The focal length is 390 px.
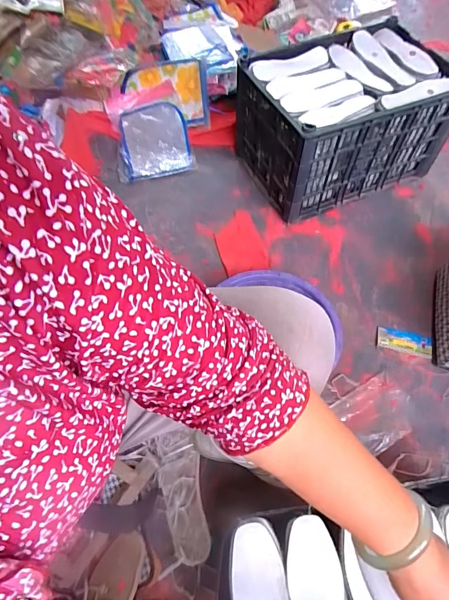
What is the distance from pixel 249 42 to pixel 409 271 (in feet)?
4.117

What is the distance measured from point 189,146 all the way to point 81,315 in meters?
1.196

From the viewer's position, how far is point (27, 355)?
0.198m

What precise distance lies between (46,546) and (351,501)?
0.230 metres

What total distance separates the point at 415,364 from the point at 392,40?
2.821 ft

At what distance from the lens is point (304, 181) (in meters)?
0.994

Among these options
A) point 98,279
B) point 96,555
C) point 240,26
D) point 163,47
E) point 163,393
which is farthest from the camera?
point 240,26

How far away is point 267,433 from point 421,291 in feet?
2.735

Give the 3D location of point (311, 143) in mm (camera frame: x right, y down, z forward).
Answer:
(194, -347, 896)

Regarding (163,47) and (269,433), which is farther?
(163,47)

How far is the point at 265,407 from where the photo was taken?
302 millimetres

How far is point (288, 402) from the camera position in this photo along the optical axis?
1.001 ft

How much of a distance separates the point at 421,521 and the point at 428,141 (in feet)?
3.420

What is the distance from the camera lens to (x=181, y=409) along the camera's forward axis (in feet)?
0.971

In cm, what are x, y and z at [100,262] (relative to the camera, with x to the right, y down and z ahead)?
(-6.4, -1.9, 20.2)

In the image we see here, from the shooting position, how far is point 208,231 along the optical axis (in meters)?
1.082

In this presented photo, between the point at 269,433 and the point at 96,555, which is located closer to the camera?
the point at 269,433

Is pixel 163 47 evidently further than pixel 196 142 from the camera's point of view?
Yes

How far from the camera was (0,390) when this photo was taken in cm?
19.0

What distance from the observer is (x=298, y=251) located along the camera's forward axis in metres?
1.043

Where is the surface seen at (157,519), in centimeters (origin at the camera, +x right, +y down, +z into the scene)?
(-12.0, 39.4, 67.6)

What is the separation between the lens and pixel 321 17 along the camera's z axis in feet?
5.290

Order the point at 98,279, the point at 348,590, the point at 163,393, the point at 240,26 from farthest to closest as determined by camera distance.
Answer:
the point at 240,26 > the point at 348,590 > the point at 163,393 > the point at 98,279
